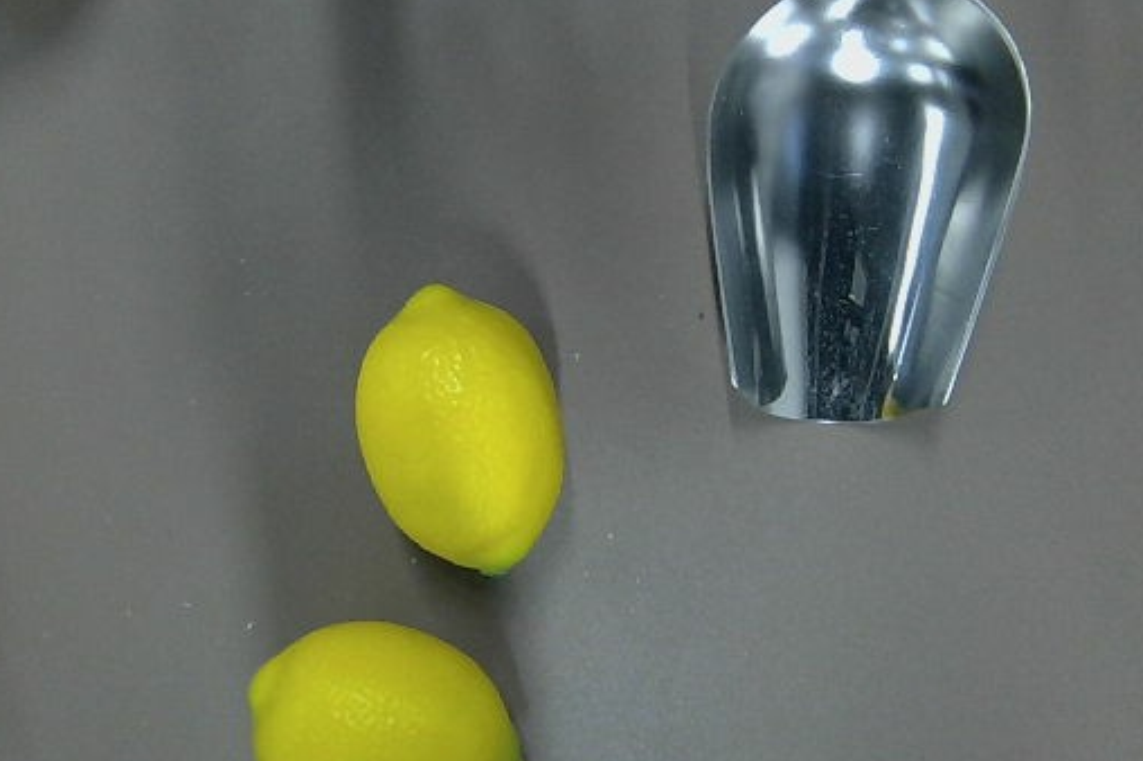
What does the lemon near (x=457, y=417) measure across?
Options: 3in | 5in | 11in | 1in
3in

